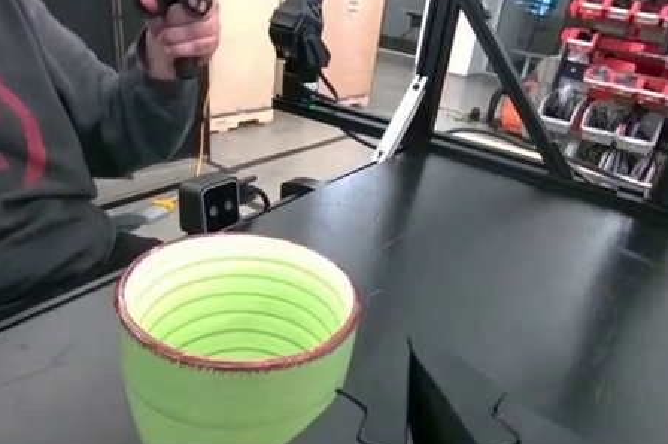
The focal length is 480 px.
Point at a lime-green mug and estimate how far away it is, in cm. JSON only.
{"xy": [237, 341], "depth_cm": 22.9}
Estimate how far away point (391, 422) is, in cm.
6.4
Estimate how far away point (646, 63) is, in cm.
190.5
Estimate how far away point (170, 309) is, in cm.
19.4
